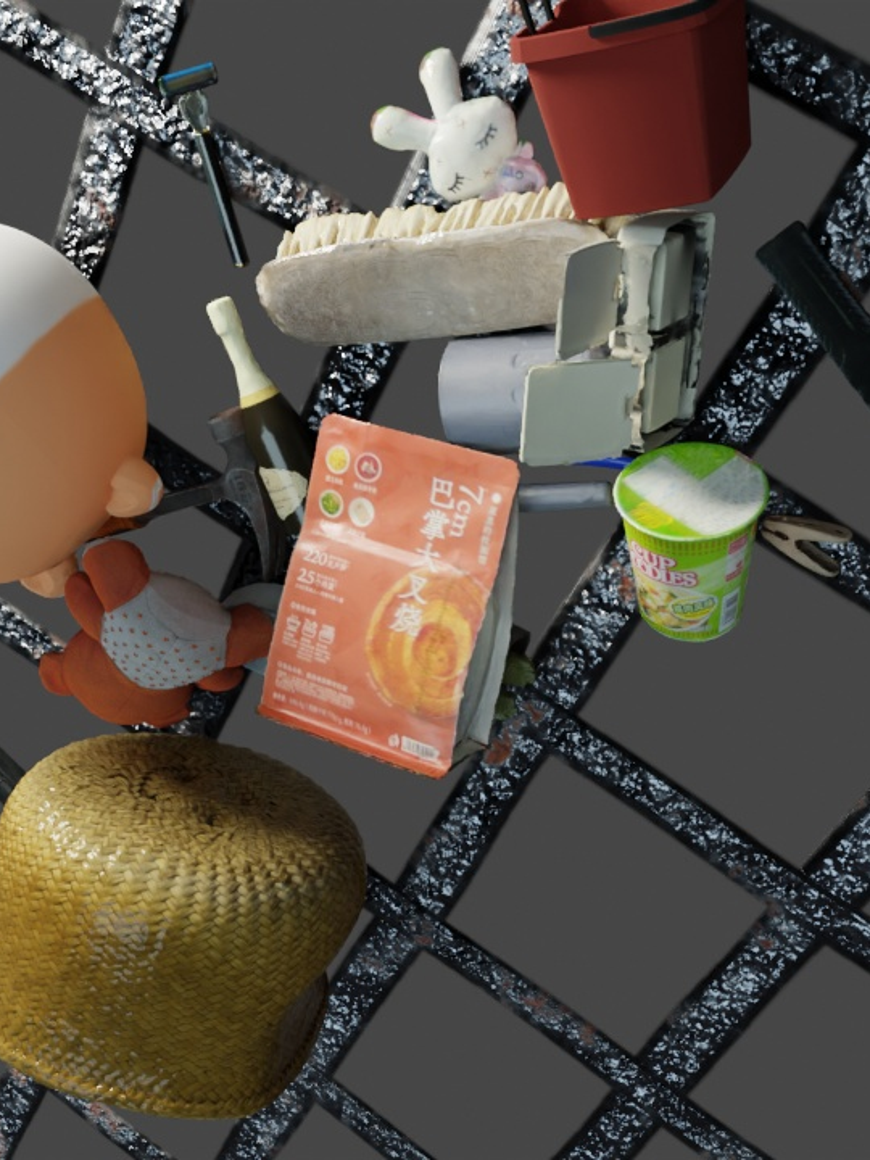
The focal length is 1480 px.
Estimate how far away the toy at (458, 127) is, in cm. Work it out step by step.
Edge pixels: (418, 70), (546, 184)
Actual size ≈ 11.3 cm
Size in pixels = √((546 - 418)² + (184 - 70)²) = 171 px
Distance = focal length · actual size / size in pixels = 1480 · 11.3 / 171 = 97.8 cm
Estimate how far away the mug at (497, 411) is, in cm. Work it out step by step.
Edge pixels: (480, 338), (545, 510)
Actual size ≈ 12.6 cm
Size in pixels = √((545 - 480)² + (510 - 338)²) = 184 px
Distance = focal length · actual size / size in pixels = 1480 · 12.6 / 184 = 101.3 cm
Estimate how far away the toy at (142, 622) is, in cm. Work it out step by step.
Edge pixels: (63, 595), (242, 682)
Actual size ≈ 15.3 cm
Size in pixels = √((242 - 63)² + (682 - 595)²) = 199 px
Distance = focal length · actual size / size in pixels = 1480 · 15.3 / 199 = 113.8 cm
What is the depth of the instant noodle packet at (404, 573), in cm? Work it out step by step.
Edge pixels: (436, 439), (365, 754)
Actual size ≈ 22.6 cm
Size in pixels = √((436 - 365)² + (754 - 439)²) = 323 px
Distance = focal length · actual size / size in pixels = 1480 · 22.6 / 323 = 103.6 cm
